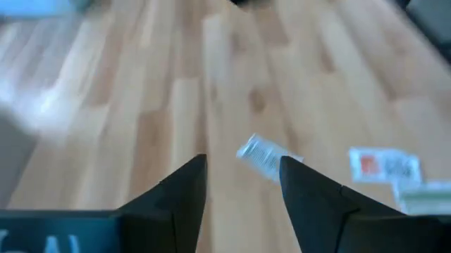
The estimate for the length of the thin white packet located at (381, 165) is 6.7cm.
